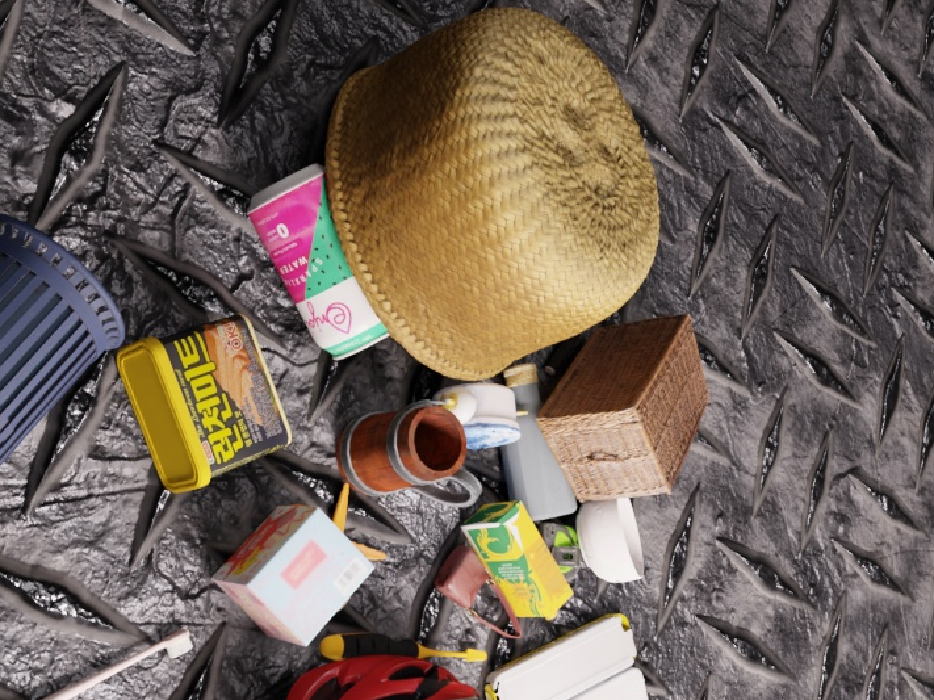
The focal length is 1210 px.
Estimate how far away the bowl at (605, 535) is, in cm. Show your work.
Opposite edges: (611, 499), (612, 583)
True span ~ 8.9 cm
Span in pixels = sqrt((612 - 611)**2 + (583 - 499)**2) = 84 px
Distance from the camera = focal length * true span / span in pixels = 1210 * 8.9 / 84 = 128.2 cm
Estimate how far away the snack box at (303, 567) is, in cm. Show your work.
Opposite edges: (341, 530), (253, 622)
True span ~ 11.0 cm
Span in pixels = sqrt((341 - 253)**2 + (622 - 530)**2) = 127 px
Distance from the camera = focal length * true span / span in pixels = 1210 * 11.0 / 127 = 104.8 cm
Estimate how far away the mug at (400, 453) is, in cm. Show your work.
Opposite edges: (335, 453), (467, 453)
True span ~ 12.4 cm
Span in pixels = 467 - 335 = 132 px
Distance from the camera = focal length * true span / span in pixels = 1210 * 12.4 / 132 = 113.7 cm
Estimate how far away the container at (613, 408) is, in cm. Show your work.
Opposite edges: (626, 322), (624, 497)
True span ~ 18.4 cm
Span in pixels = sqrt((626 - 624)**2 + (497 - 322)**2) = 175 px
Distance from the camera = focal length * true span / span in pixels = 1210 * 18.4 / 175 = 127.2 cm
